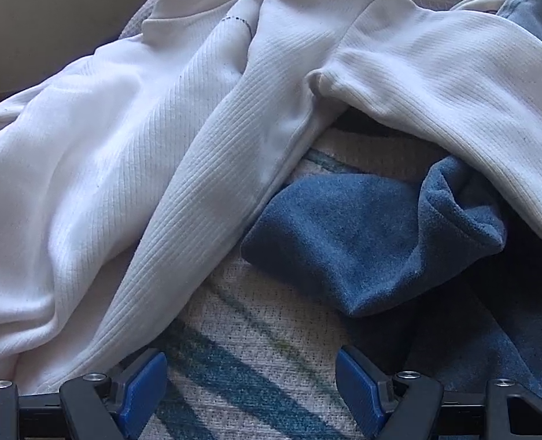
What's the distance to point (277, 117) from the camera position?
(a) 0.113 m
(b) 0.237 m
b
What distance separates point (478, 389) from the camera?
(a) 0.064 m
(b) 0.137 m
b
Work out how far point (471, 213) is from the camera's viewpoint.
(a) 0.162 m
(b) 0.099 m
a
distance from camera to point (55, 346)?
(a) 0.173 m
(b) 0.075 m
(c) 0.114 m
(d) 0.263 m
a
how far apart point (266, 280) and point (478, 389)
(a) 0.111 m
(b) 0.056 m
a
